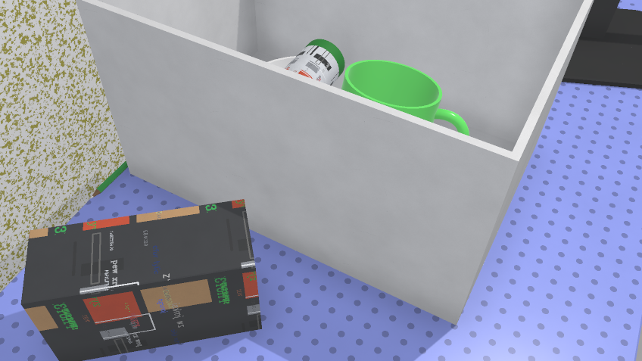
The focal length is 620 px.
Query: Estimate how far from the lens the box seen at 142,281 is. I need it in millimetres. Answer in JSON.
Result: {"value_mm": 475}
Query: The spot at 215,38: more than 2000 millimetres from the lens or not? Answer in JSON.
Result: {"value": false}
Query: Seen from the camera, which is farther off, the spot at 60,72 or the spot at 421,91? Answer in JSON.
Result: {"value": "spot at 60,72"}
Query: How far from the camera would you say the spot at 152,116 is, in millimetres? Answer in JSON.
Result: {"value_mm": 585}
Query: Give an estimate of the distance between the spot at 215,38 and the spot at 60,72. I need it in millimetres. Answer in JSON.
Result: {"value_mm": 297}
